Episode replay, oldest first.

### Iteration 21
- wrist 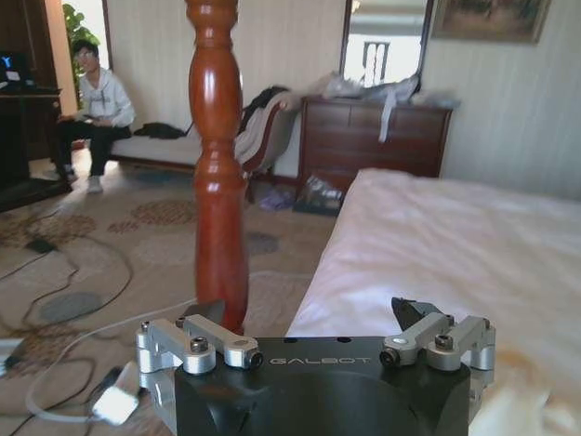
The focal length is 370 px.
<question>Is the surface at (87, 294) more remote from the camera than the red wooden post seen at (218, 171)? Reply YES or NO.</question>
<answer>YES</answer>
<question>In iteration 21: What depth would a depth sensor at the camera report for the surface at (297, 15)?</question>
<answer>3.29 m</answer>
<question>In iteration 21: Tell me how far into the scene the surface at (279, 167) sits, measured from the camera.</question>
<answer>3.77 m</answer>

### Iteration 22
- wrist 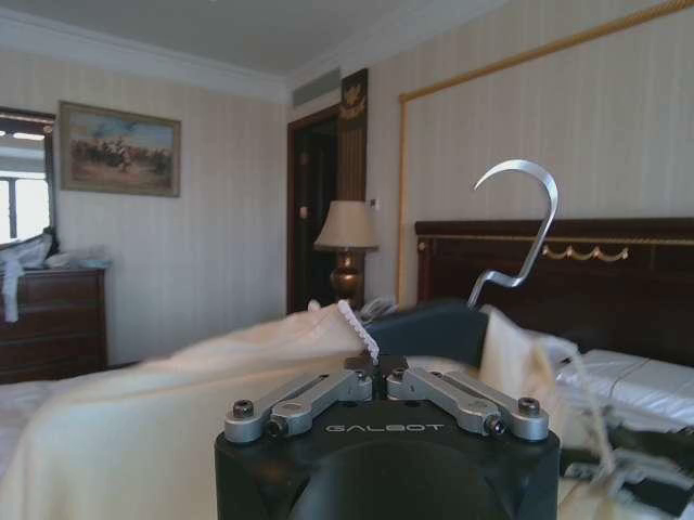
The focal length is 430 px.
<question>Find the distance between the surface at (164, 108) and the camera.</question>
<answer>3.36 m</answer>
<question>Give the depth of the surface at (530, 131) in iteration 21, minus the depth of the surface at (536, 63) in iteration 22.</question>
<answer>1.12 m</answer>
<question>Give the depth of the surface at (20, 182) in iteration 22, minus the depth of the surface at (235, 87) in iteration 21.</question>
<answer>2.28 m</answer>
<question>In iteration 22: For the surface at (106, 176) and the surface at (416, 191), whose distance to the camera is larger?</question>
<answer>The surface at (106, 176)</answer>
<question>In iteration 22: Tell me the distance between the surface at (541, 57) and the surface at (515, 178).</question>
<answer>0.56 m</answer>
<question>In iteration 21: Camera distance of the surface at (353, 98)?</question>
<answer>3.02 m</answer>
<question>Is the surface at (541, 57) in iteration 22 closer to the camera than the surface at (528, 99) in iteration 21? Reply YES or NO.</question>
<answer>YES</answer>
